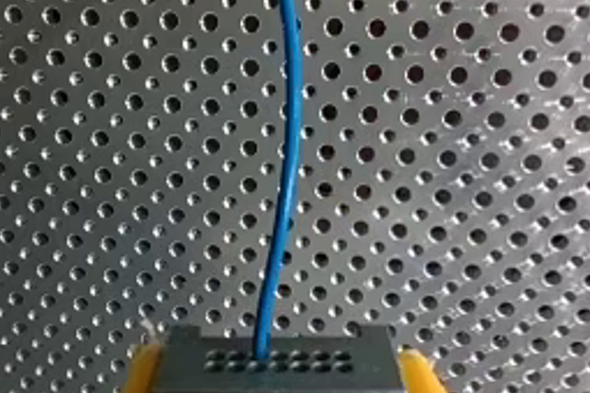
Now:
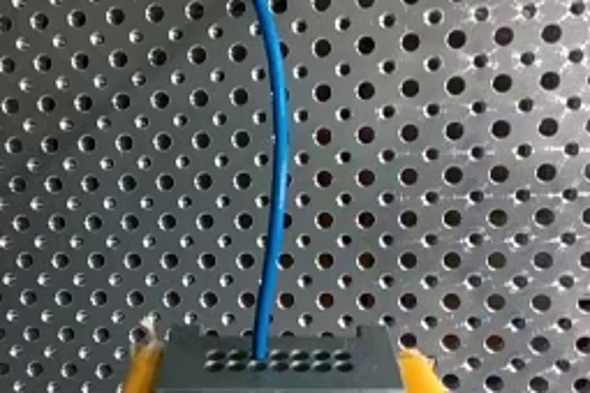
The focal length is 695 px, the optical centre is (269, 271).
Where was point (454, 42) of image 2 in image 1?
out of view
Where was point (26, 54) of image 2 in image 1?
out of view
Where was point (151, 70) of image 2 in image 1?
out of view
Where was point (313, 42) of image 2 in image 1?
out of view
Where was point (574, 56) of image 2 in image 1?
out of view
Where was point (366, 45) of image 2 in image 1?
out of view
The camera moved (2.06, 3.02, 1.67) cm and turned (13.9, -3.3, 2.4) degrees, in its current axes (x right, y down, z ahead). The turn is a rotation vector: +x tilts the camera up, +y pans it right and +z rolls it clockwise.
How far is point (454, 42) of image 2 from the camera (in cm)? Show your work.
Match in image 1: out of view, so can't triangulate
Depth ≈ 31.7 cm
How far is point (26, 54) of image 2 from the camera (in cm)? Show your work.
Match in image 1: out of view, so can't triangulate
Depth ≈ 35.1 cm
